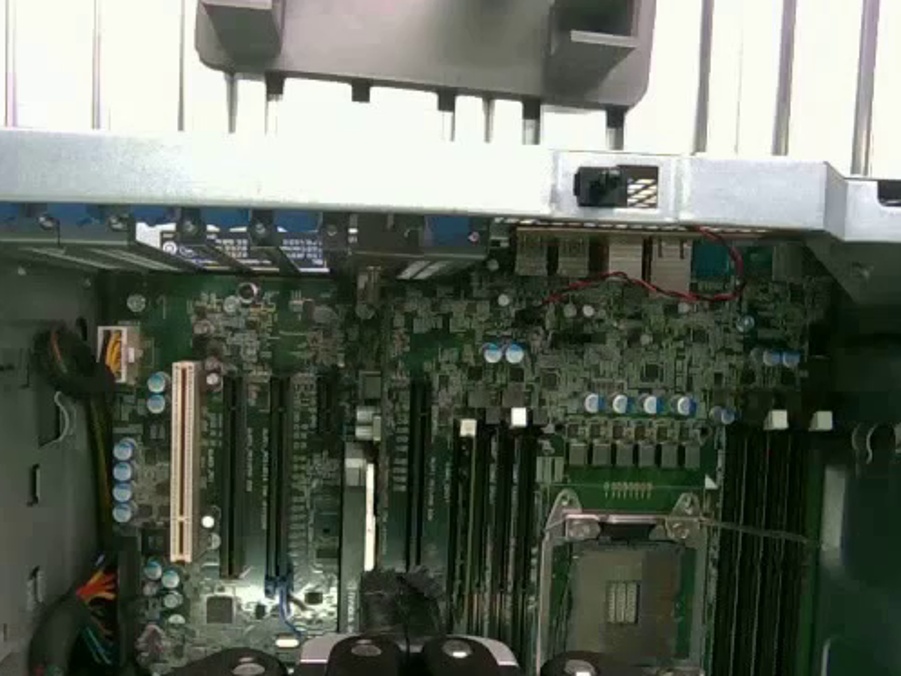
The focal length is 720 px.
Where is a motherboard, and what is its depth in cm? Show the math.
Position in the image: (508, 430)
Endpoints: (115, 445), (778, 462)
Span in the image = √((778 - 115)² + (462 - 445)²) = 663 px
Real span ≈ 29.2 cm
Distance = focal length × real span / span in the image = 720 × 29.2 / 663 = 31.7 cm
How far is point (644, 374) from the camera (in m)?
0.317
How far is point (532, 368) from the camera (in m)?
0.316
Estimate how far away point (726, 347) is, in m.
0.318
